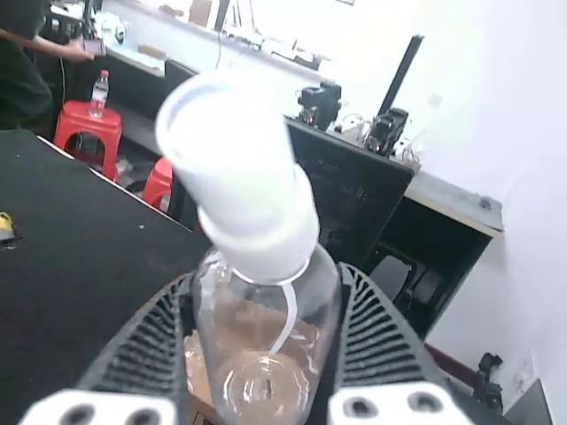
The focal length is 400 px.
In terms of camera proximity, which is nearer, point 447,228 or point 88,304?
point 88,304

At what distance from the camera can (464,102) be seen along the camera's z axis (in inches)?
68.83

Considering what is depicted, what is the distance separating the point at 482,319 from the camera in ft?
5.181

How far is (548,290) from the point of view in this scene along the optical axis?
1385 millimetres

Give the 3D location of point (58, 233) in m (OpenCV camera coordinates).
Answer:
(-0.265, 0.030, 0.485)

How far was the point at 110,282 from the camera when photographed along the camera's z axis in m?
0.440

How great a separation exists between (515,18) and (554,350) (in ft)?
4.171

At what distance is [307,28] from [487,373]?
1754 millimetres

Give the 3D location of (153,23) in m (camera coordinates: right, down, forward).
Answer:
(-0.724, -1.066, 2.332)

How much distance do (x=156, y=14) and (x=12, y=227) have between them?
7.240ft

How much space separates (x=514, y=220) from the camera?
1551 millimetres

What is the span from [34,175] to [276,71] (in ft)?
5.650

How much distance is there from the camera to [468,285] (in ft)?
5.289

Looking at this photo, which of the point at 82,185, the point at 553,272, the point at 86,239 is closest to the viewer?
the point at 86,239

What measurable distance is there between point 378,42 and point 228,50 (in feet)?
2.653

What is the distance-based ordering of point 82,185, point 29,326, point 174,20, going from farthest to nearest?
point 174,20
point 82,185
point 29,326

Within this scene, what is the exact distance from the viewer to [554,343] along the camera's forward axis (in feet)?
4.147

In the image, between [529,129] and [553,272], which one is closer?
[553,272]

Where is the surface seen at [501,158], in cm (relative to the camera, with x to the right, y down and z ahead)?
(91.2, -20.6, 165.7)

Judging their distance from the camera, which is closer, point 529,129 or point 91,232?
point 91,232

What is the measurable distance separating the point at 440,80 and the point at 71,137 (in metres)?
1.593

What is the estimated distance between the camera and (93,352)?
351 millimetres

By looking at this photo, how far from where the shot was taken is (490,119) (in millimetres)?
1688
